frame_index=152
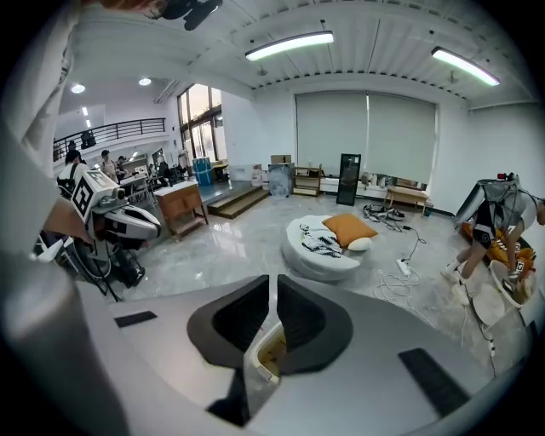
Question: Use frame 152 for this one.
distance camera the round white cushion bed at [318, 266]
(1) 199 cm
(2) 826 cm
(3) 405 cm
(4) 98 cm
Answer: 4

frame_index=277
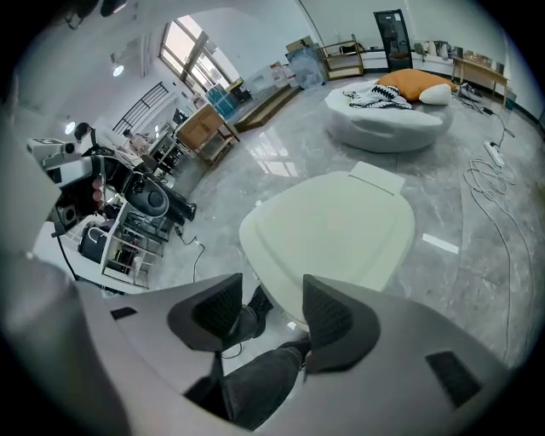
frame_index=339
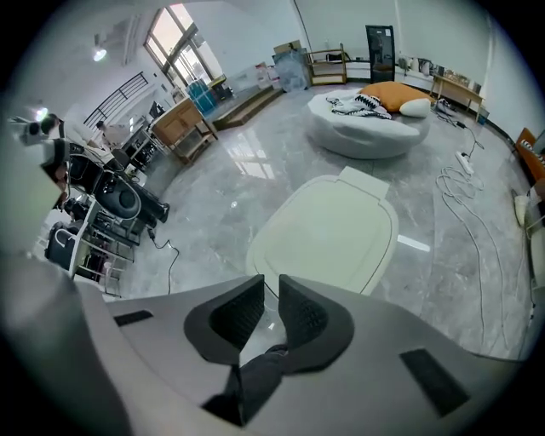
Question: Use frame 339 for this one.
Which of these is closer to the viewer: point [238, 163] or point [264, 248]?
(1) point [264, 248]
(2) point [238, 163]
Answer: 1

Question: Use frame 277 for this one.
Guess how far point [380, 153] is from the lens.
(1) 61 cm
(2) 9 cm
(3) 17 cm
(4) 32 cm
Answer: 1

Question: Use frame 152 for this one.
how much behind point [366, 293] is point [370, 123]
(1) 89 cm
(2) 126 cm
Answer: 2

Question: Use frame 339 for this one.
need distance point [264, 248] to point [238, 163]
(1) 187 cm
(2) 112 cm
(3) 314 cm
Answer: 2

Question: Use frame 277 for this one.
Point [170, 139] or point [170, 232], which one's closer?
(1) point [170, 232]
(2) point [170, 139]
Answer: 1

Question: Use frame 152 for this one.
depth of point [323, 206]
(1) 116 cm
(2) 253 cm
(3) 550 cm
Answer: 2

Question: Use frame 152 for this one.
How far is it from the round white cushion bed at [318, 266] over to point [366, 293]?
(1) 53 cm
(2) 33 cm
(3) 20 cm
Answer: 1

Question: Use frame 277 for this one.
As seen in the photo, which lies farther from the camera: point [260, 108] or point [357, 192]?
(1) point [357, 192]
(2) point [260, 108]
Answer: 2

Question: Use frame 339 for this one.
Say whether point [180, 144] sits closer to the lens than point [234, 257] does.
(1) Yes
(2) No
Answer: 2

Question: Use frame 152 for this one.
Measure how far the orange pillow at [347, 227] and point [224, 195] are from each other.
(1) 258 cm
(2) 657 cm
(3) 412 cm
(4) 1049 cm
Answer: 1

